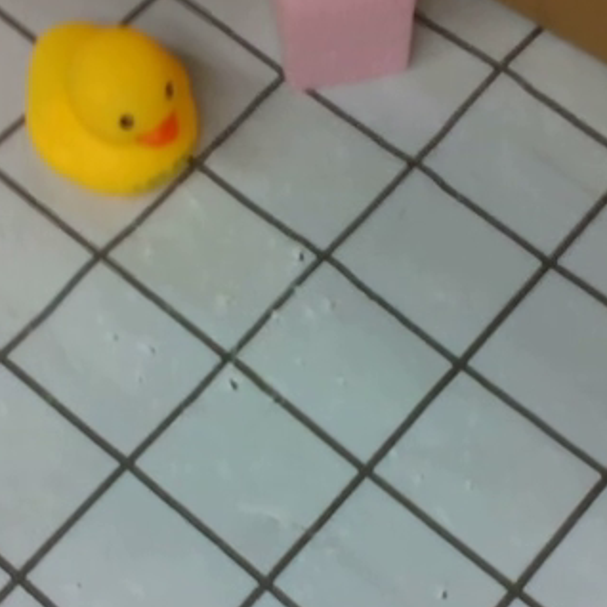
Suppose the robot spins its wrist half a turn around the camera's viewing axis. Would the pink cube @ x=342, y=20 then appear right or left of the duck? left
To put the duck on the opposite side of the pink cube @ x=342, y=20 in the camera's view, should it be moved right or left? right
